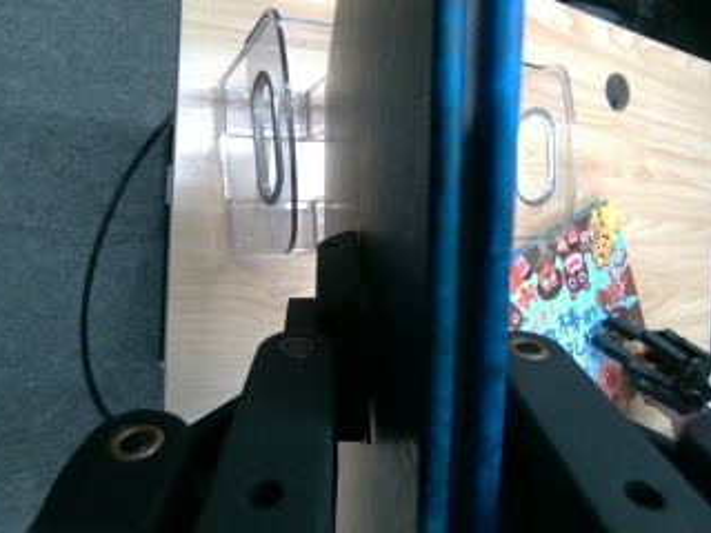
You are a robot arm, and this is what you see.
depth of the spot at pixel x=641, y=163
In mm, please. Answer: That's 669 mm.
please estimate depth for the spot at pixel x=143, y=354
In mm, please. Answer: Estimated at 979 mm.
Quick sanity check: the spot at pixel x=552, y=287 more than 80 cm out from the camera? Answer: no
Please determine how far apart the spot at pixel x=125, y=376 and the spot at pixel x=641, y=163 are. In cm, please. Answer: It comes to 97.9 cm.
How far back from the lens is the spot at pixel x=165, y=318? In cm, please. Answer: Its depth is about 38.1 cm.
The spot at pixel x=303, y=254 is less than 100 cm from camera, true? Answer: yes
